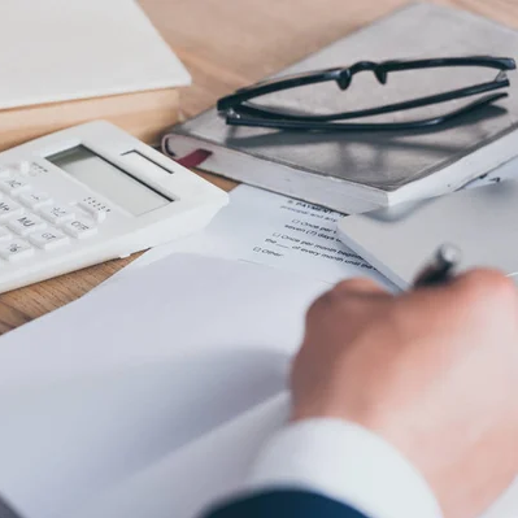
* **the calculator at 8,222 depth (centimetres):** 70.9
* **distance from the calculator at 8,222 to the pen at 439,266 (centimetres):** 19.3
* **depth of the pen at 439,266 (centimetres):** 59.4
